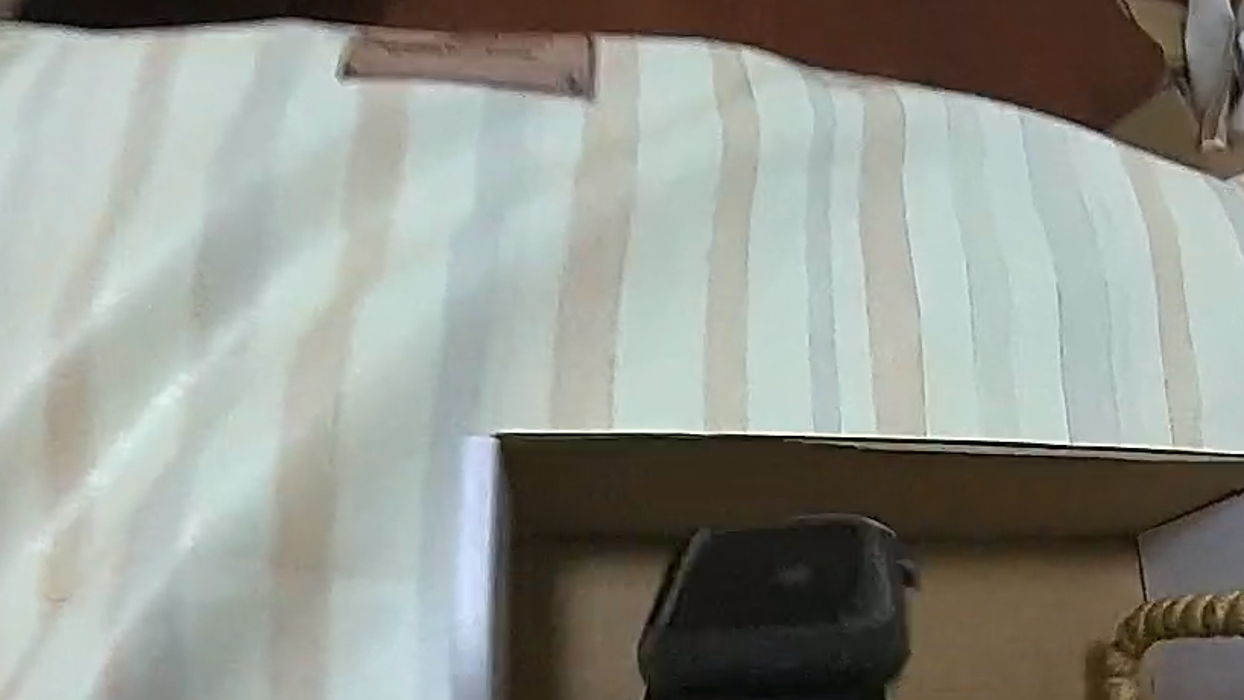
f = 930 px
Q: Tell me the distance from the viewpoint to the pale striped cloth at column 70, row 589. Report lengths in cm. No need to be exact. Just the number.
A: 17
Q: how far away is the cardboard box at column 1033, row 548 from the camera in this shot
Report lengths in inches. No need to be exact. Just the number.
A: 9
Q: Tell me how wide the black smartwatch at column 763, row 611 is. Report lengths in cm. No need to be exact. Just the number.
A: 3
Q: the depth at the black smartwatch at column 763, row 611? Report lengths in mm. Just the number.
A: 102
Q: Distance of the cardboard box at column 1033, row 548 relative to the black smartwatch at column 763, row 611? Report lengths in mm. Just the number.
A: 157
